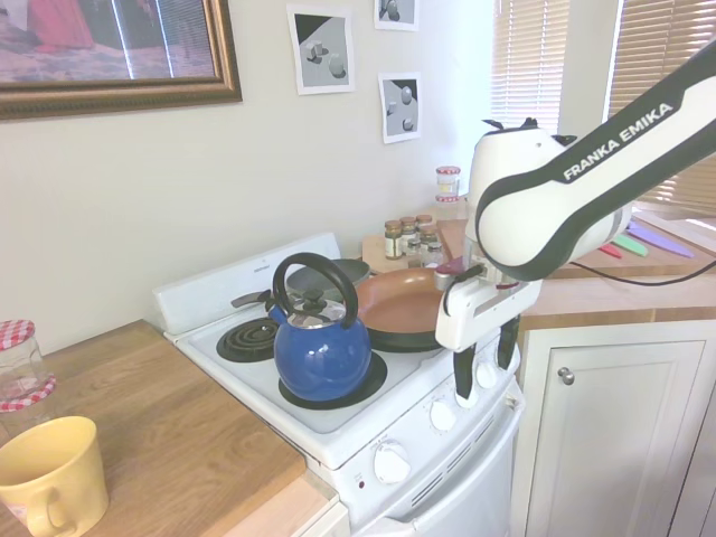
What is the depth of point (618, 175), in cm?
33.1
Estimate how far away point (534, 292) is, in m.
0.62
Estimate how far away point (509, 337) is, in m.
0.63
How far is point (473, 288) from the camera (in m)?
0.52
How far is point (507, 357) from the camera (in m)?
0.64
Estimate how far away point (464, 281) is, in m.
0.52
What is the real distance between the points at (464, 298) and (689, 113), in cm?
27.3
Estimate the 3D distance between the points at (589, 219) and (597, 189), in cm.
2.5
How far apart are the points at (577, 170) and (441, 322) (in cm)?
24.4
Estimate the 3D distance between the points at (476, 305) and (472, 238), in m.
0.08
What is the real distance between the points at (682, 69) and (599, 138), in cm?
6.3
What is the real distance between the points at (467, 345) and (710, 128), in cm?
34.0
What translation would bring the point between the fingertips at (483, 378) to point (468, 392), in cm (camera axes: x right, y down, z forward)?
-3.2, 0.9, -3.6
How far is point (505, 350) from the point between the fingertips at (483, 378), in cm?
5.2
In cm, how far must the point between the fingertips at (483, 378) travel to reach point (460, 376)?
5.9
